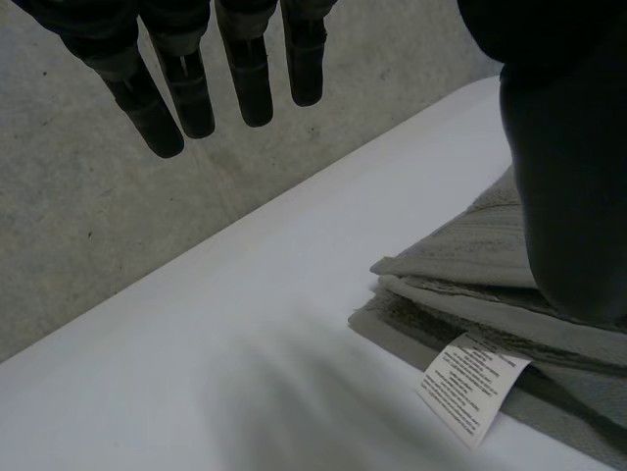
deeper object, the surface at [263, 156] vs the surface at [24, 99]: the surface at [263, 156]
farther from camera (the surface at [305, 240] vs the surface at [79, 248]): the surface at [79, 248]
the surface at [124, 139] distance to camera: 58 cm
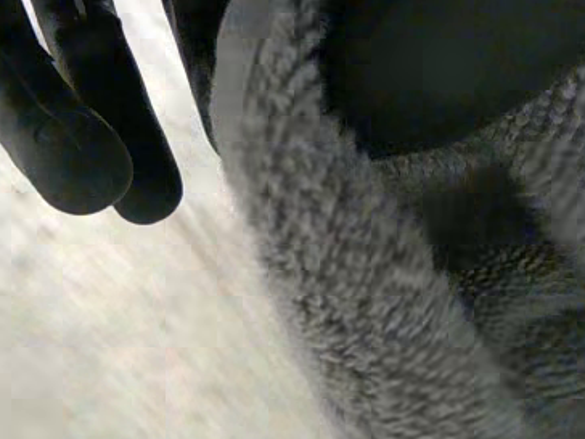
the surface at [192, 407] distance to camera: 60 cm
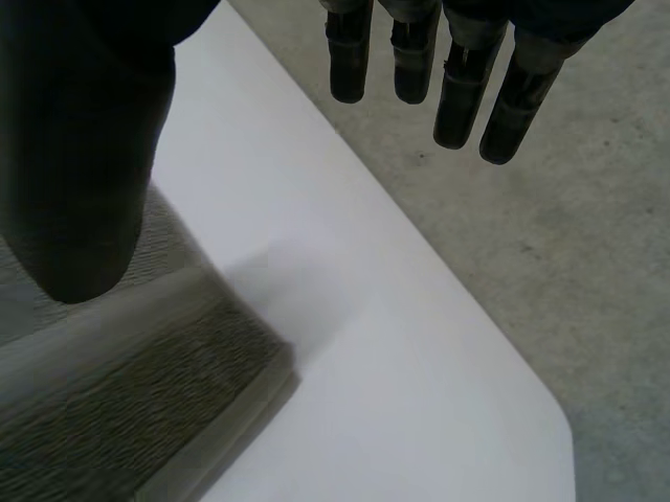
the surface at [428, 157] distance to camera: 62 cm
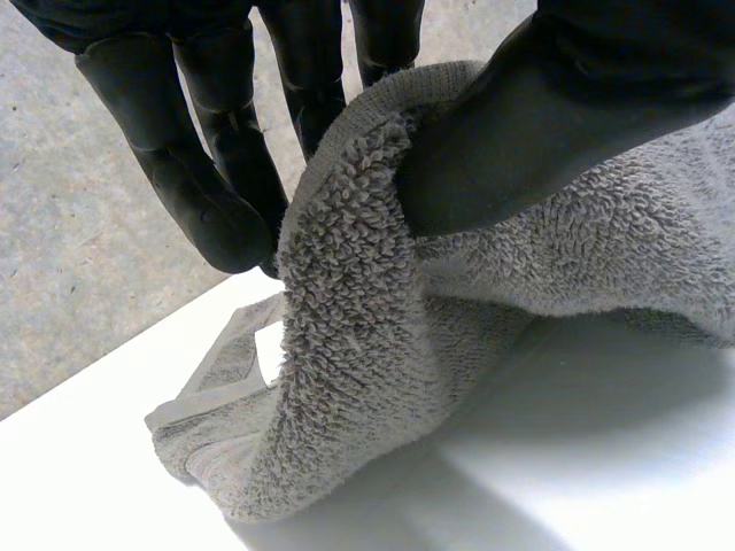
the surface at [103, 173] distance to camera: 60 cm
